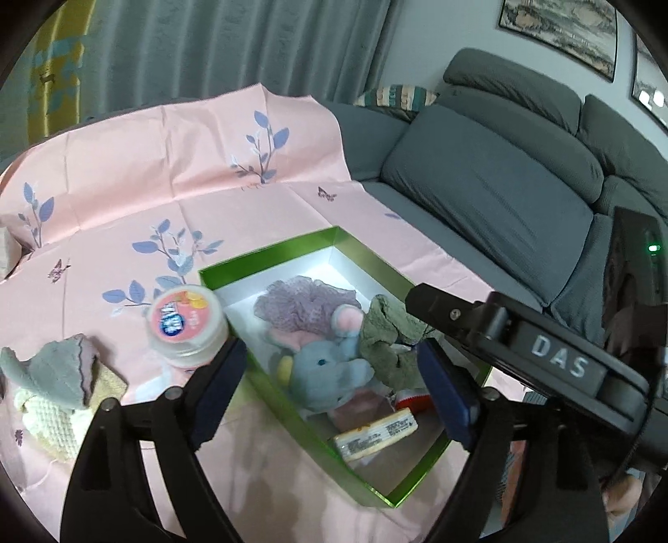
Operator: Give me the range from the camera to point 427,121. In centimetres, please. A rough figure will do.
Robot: 69 centimetres
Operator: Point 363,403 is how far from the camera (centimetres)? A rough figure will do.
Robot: 22 centimetres
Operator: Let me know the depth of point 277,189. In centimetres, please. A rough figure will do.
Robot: 53 centimetres
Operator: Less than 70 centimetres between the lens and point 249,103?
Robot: yes
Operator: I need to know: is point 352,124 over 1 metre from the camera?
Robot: no
